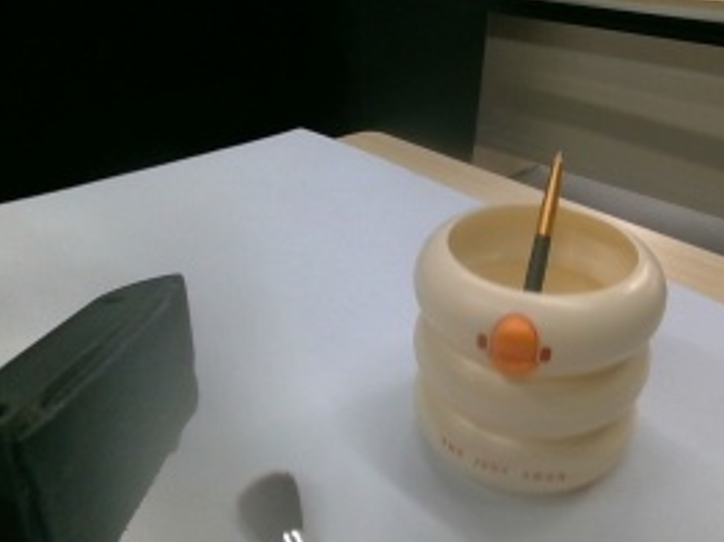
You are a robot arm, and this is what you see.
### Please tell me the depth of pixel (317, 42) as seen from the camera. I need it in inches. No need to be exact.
Approximately 40 inches

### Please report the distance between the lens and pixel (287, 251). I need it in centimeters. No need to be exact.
Approximately 45 centimeters

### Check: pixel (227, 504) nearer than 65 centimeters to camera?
Yes

